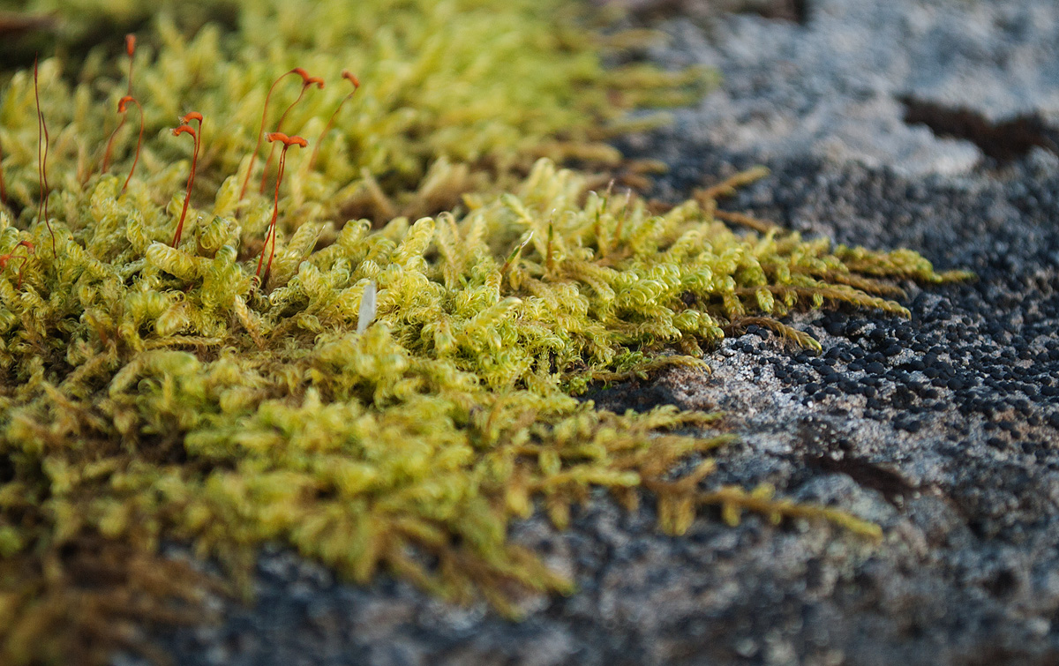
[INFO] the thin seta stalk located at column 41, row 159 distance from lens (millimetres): 83
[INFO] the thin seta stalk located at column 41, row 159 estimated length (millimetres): 17
